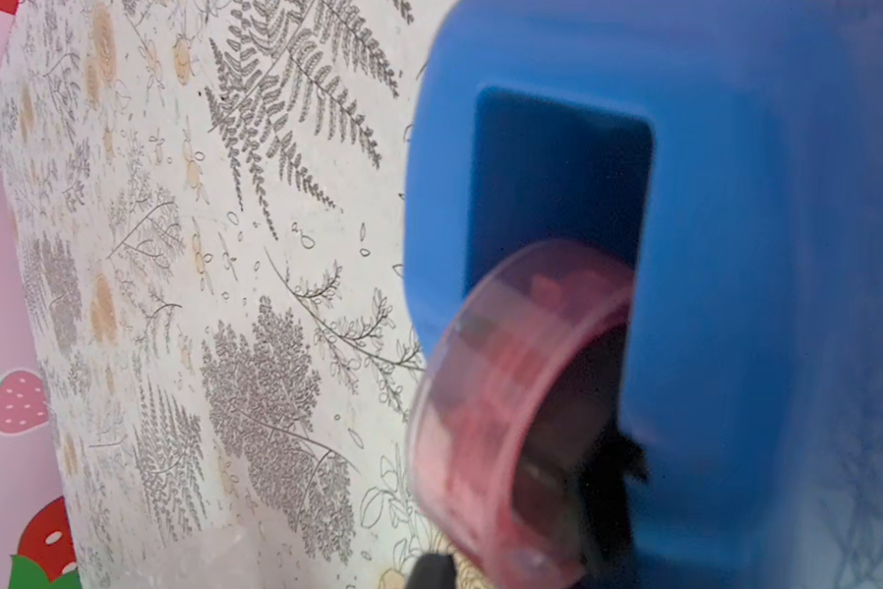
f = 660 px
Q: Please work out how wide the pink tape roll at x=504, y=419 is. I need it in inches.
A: I'd put it at 0.8 inches.
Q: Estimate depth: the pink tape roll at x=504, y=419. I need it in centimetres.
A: Roughly 6.5 centimetres.
